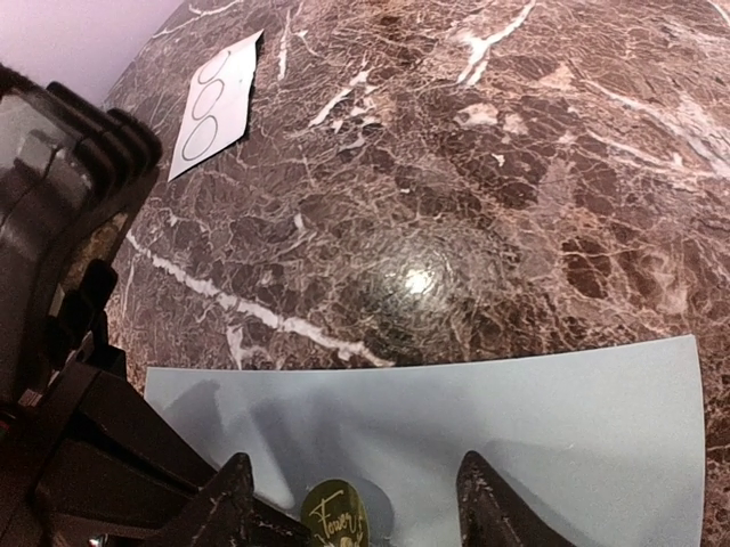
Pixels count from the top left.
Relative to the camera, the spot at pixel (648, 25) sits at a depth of 11 centimetres.
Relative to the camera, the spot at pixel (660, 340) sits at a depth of 8 centimetres.
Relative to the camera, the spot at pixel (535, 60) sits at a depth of 13 centimetres.
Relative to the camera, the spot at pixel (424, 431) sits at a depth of 11 centimetres.
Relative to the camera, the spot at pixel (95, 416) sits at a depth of 8 centimetres.
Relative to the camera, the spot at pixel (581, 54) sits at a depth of 12 centimetres.
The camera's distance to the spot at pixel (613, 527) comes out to 7 centimetres.
